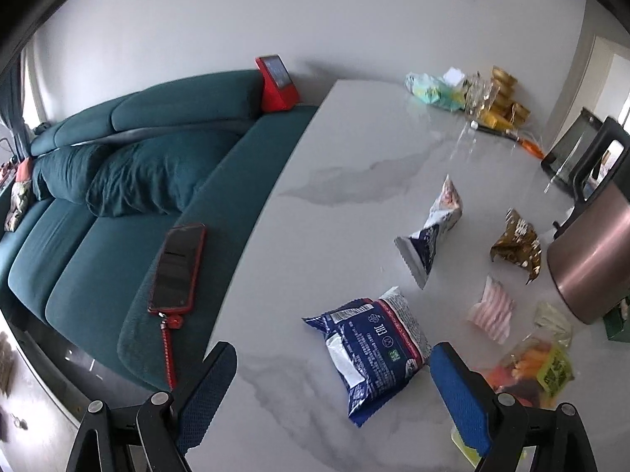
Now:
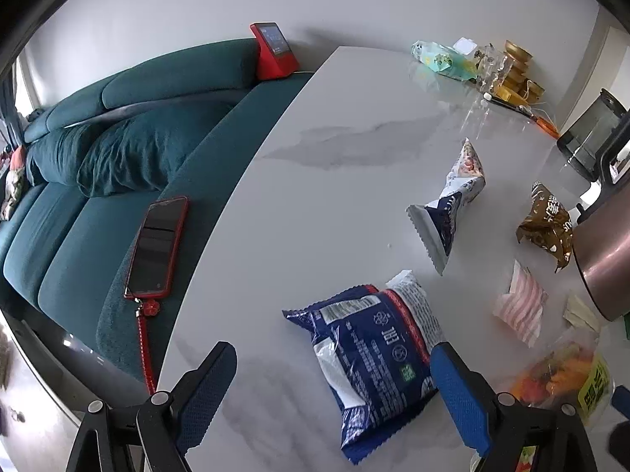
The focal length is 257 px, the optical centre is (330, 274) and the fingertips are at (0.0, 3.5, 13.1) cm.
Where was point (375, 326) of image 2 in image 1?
[369, 323]
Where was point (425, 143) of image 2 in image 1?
[414, 177]
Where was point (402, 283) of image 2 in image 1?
[390, 295]
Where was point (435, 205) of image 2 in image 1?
[417, 235]
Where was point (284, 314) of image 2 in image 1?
[304, 320]
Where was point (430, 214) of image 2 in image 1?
[413, 243]
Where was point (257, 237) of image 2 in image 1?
[278, 264]
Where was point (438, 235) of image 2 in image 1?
[420, 259]
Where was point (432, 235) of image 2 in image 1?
[415, 259]
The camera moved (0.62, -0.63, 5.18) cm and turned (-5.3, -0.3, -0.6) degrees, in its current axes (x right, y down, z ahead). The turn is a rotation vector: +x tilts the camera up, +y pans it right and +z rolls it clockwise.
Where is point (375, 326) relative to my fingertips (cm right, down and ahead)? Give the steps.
In image 1: (369, 323)
Lens distortion: small
Corrected for the turn = (369, 323) rotated by (5.3, 0.3, 0.6) degrees = (369, 299)
Shift in y = 299 − 326 = -27 px
Pixels from centre = 299 − 274 = 25 px
Depth = (focal length × move down − pixels from centre × move ahead) ÷ shift = (257 × (-0.63) − 25 × 5.18) ÷ (-27) = (-161.91 − 129.5) ÷ (-27) = -291.41 ÷ (-27) = 10.8 cm
Right of the camera = (x − centre x) × depth ÷ focal length = (375 − 330) × 10.8 ÷ 257 = 1.9 cm
Down from the camera = (y − centre y) × depth ÷ focal length = (326 − 274) × 10.8 ÷ 257 = 2.2 cm
Offset = (right, down, depth) − fingertips = (1.9, 2.2, 10.8) − (0.0, 3.5, 13.1) = (1.9, -1.3, -2.3) cm
Would closing now pinch that exact spot? maybe
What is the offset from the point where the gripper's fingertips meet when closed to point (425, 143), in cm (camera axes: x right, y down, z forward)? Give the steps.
In image 1: (414, 177)
Lens distortion: too large to triangulate
Estimated depth ≈ 25.6 cm
Right of the camera ≈ 10.9 cm
Down from the camera ≈ -15.2 cm
Offset = (right, down, depth) − fingertips = (10.9, -15.2, 25.6) − (0.0, 3.5, 13.1) = (10.9, -18.7, 12.5) cm
Would closing now pinch that exact spot? no
